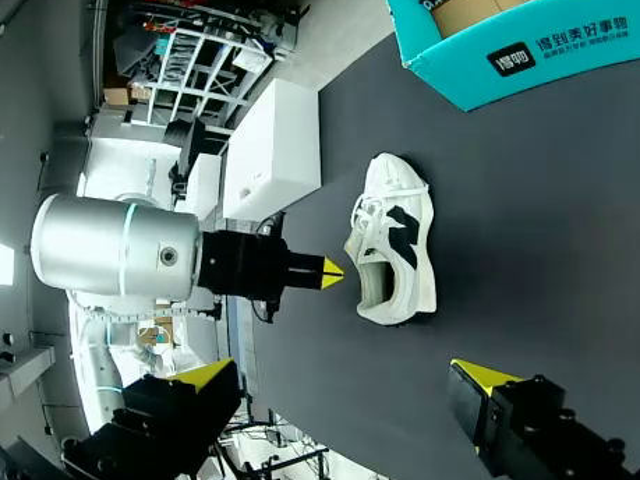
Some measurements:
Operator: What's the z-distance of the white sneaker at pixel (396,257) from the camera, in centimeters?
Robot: 41.7 centimeters
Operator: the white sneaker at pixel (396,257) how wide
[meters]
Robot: 0.129 meters
